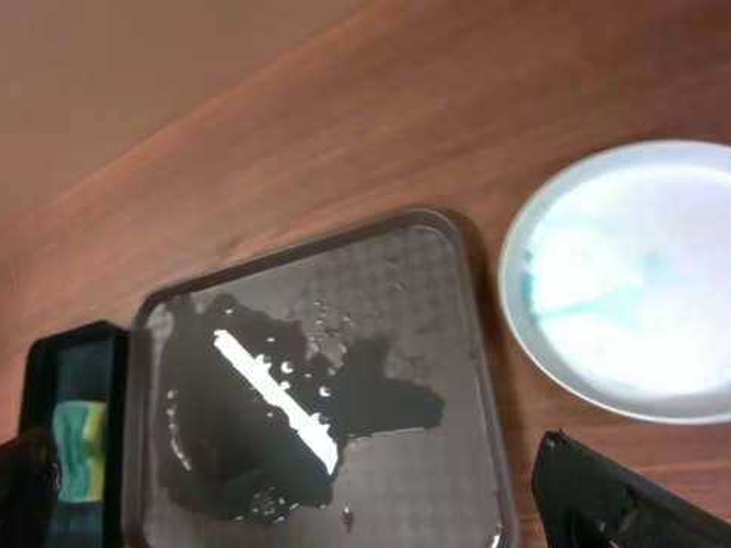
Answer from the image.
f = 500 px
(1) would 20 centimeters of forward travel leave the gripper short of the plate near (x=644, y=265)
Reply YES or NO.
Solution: YES.
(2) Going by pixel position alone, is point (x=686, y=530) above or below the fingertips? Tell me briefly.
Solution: Point (x=686, y=530) appears below the fingertips in the picture.
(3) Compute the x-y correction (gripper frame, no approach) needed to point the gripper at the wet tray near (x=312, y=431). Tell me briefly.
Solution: Move the gripper 1.2 centimeters right and 24.4 centimeters down.
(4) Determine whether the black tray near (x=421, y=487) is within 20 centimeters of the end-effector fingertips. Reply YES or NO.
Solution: NO.
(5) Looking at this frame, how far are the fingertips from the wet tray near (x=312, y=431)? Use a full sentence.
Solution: Measured at the fingertips, my distance to the wet tray near (x=312, y=431) is 36.6 centimeters.
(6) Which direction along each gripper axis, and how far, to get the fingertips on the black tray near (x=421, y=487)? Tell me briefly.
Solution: It's 9.5 centimeters right, 24.0 centimeters down and 20.7 centimeters forward.
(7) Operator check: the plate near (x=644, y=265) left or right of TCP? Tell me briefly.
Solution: The plate near (x=644, y=265) is positioned to the gripper's right.
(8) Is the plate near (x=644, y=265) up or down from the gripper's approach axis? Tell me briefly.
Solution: It's down in the gripper's frame.
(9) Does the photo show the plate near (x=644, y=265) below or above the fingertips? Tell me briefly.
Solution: In the photo, the plate near (x=644, y=265) is above the fingertips.
